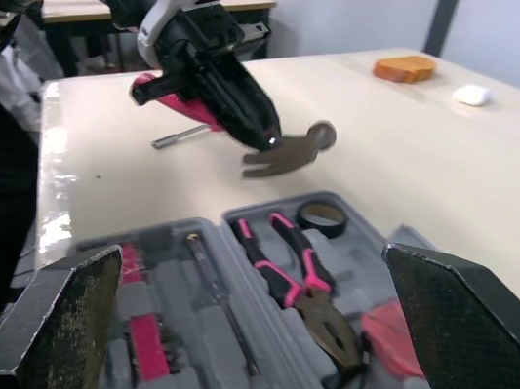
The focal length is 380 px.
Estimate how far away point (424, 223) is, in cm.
34.2
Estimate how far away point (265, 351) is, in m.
0.232
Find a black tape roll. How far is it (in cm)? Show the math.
Position in the image: (319, 214)
Edges: (298, 208), (345, 226)
Apparent size = sqrt((345 - 298)**2 + (226 - 208)**2) = 50 px
Real size ~ 4.3 cm
Depth = focal length * real size / apparent size = 380 * 4.3 / 50 = 32.7 cm
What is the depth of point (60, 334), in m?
0.065
